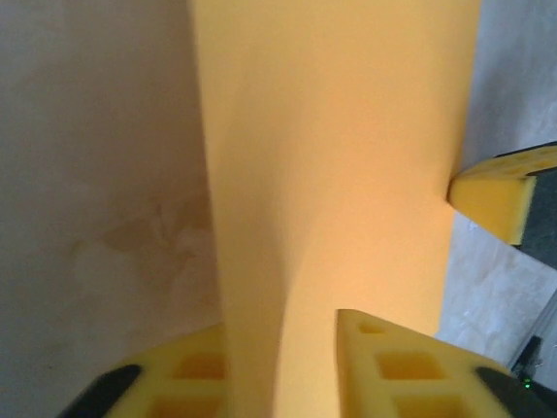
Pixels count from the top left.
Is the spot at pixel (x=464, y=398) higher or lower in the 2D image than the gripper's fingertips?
lower
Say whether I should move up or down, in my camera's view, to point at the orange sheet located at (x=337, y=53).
up
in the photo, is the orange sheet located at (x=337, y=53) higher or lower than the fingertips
higher
